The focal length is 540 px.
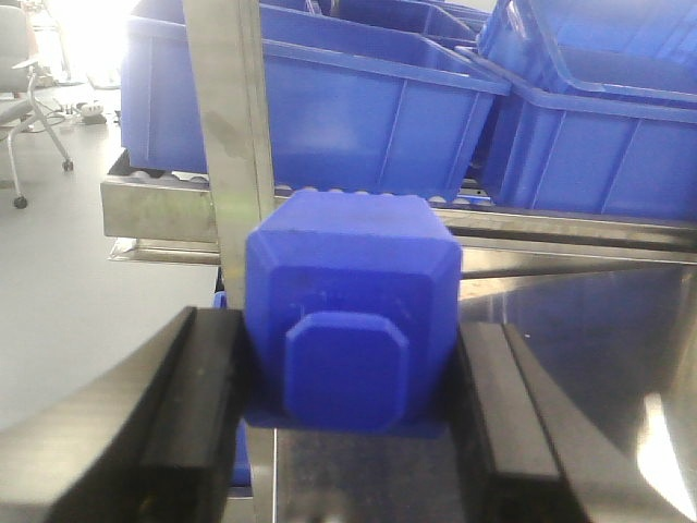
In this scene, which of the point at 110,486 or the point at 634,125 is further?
the point at 634,125

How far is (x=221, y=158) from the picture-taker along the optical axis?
21.43 inches

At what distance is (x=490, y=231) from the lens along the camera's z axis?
711 millimetres

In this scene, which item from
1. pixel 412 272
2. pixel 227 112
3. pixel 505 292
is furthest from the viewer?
pixel 505 292

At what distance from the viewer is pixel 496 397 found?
0.087 metres

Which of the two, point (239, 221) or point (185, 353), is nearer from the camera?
point (185, 353)

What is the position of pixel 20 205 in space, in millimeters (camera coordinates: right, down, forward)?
(-1519, -155, 2614)

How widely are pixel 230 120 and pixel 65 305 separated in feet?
5.326

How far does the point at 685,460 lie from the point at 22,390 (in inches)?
62.86

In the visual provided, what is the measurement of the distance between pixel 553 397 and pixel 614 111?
0.656 metres

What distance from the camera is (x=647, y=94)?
656mm

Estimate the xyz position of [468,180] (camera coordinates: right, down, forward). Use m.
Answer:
(0.197, -0.084, 0.792)

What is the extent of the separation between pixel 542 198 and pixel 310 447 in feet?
1.514

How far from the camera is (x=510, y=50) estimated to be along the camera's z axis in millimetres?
805

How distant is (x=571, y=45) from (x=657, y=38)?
15.4cm

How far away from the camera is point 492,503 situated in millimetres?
74

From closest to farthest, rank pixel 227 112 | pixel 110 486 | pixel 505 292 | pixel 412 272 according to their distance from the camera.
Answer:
pixel 110 486 < pixel 412 272 < pixel 227 112 < pixel 505 292

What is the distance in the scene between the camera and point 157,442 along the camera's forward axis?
77 millimetres

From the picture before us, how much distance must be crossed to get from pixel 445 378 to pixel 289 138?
1.881ft

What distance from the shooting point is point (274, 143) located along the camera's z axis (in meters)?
0.649

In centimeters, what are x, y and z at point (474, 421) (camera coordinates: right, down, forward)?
(2.2, 2.8, 8.4)

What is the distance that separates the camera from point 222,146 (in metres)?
0.538

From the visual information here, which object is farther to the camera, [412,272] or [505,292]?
[505,292]
